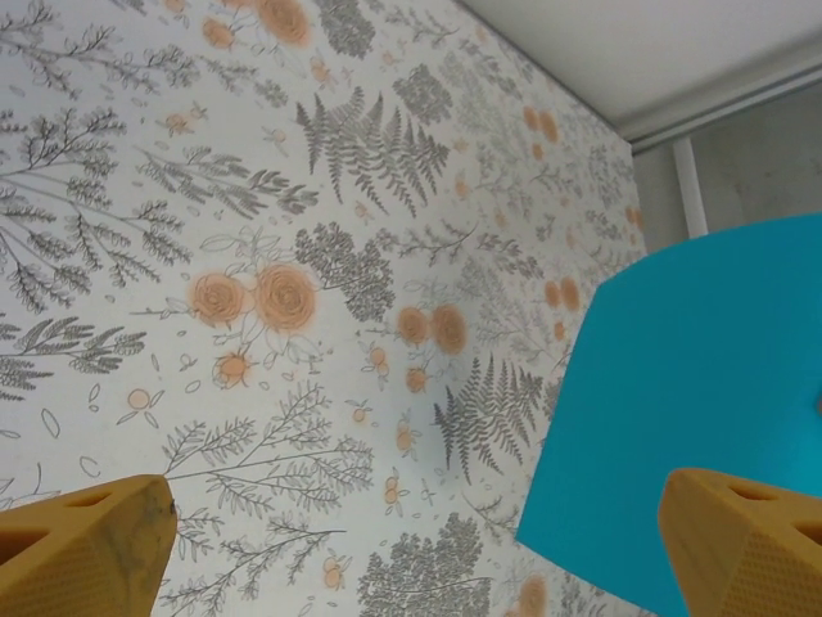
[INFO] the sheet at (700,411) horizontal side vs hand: Right
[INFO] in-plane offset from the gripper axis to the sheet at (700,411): 0.134 meters to the right; 0.071 meters down
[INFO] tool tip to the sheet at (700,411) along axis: 0.122 meters
